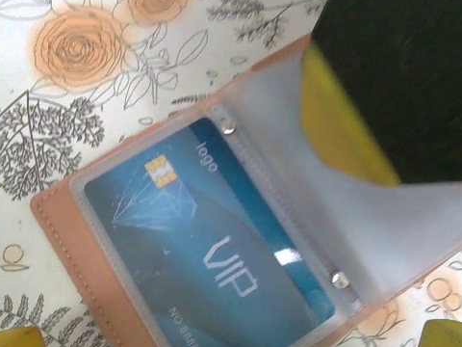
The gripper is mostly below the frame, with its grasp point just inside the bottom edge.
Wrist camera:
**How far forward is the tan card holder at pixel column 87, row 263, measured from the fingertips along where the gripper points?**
Roughly 4.2 cm

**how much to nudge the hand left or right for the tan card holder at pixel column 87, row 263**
5.1 cm to the left

